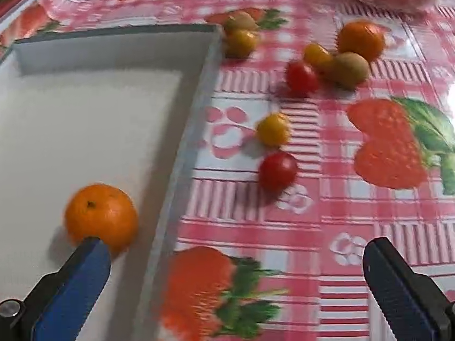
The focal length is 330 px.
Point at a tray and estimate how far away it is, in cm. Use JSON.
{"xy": [198, 98], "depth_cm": 19.3}
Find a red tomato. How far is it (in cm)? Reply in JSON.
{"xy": [278, 171], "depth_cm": 17.2}
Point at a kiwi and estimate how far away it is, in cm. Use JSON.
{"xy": [351, 69], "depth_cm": 21.8}
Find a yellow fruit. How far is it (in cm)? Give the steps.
Pixel: (273, 130)
Opposite edges: (258, 140), (289, 122)
Span in pixels = √((289 - 258)² + (140 - 122)²) = 36 px
Actual span ≈ 2.1 cm
Distance from the camera = focal length × actual span / span in pixels = 330 × 2.1 / 36 = 19.2 cm
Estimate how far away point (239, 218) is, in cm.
17.5
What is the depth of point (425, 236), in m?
0.16
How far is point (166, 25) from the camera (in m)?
0.24
